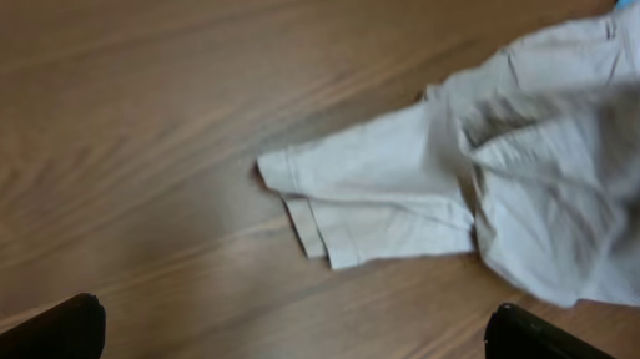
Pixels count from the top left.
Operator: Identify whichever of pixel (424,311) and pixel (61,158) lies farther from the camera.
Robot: pixel (424,311)
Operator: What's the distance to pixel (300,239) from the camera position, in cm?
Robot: 39.7 centimetres
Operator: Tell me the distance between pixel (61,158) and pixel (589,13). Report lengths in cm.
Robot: 62.1 centimetres
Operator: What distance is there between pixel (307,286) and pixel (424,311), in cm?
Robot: 12.5 centimetres
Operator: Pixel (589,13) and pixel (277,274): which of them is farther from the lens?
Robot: pixel (589,13)
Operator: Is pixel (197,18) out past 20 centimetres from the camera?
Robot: yes
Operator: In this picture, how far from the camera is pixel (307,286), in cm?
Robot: 39.3 centimetres
